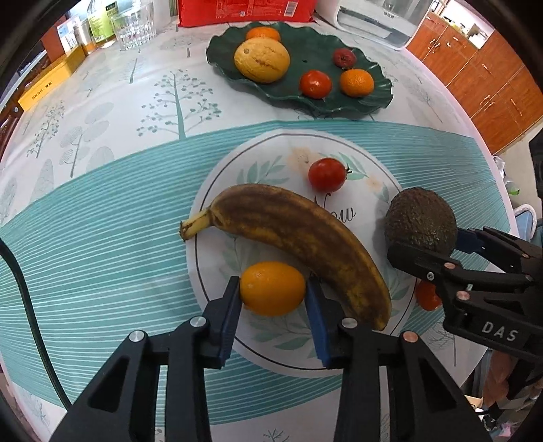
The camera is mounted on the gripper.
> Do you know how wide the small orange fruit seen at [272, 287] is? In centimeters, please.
About 3.6 centimeters.
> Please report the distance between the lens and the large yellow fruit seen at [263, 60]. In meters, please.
That's 0.145 meters.
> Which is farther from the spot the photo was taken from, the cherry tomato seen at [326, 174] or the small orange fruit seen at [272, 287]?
The more distant is the cherry tomato.
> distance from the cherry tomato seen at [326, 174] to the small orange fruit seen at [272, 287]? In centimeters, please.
I get 8.7 centimeters.
